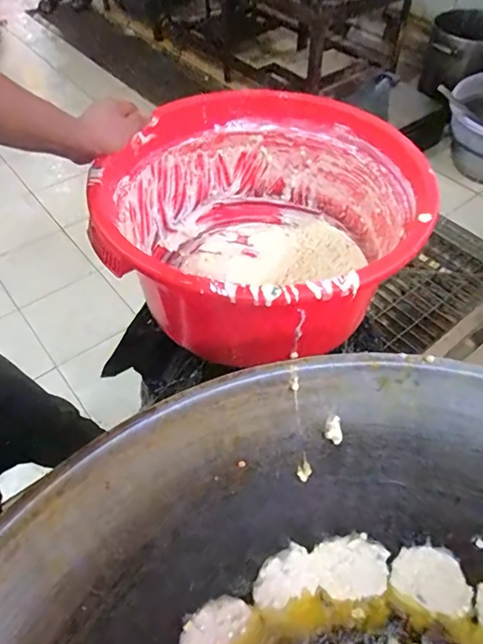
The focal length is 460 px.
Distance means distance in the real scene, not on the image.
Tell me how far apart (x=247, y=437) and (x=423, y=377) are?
192 mm

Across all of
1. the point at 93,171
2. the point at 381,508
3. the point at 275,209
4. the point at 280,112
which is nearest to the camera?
the point at 381,508

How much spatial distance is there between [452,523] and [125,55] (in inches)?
37.48

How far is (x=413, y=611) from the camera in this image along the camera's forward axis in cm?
48.9

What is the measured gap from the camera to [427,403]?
48.2 centimetres

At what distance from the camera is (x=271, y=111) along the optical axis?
76.0 centimetres

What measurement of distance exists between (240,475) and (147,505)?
0.101 m

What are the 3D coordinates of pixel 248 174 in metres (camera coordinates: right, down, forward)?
(0.013, -0.265, 0.830)

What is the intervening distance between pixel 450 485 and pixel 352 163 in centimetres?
48.8

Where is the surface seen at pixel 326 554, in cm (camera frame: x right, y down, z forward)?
(9.4, 25.8, 51.3)

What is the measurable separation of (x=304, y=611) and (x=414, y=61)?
2450 millimetres

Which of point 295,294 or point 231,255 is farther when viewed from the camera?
point 231,255

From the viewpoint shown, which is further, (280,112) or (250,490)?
(280,112)

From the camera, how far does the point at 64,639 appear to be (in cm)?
41.0

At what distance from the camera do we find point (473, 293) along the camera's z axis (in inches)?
66.74

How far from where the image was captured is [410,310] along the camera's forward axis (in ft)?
5.426

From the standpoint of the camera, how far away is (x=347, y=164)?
0.739 meters

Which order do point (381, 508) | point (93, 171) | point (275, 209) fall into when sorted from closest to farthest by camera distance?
point (381, 508) < point (93, 171) < point (275, 209)

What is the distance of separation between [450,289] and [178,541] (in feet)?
5.125

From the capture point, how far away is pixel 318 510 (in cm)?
51.8

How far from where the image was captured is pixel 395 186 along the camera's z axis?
2.189 feet

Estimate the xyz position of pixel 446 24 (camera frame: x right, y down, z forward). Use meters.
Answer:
(1.028, -1.493, 2.322)

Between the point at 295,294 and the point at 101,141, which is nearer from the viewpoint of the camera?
the point at 295,294
